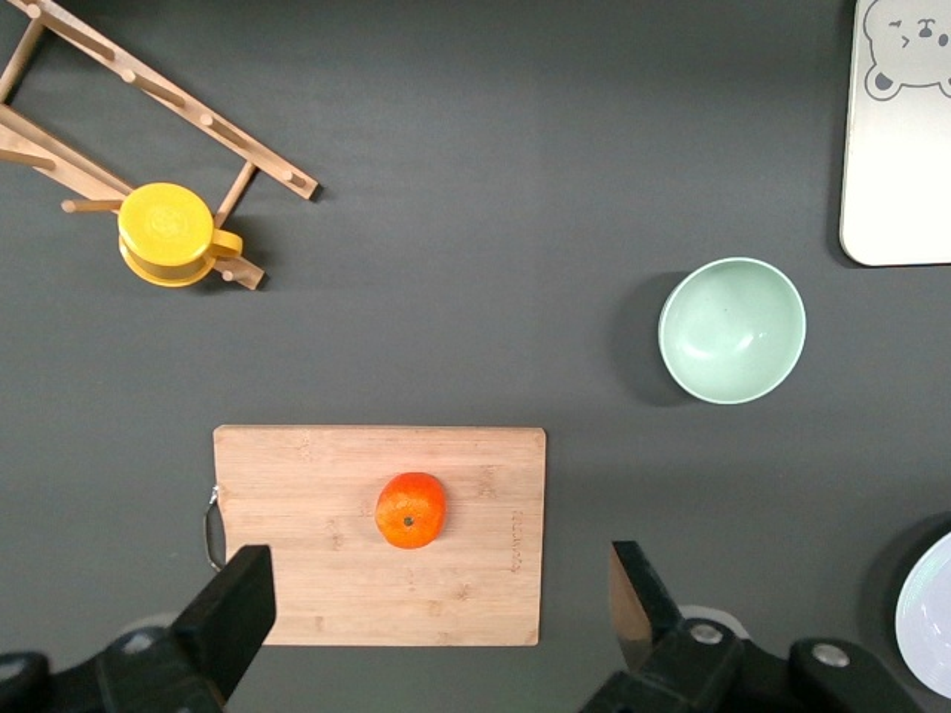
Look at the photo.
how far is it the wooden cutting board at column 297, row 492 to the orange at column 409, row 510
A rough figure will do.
Around 13 centimetres
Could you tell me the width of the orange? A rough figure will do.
Around 7 centimetres
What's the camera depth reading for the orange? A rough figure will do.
Around 53 centimetres
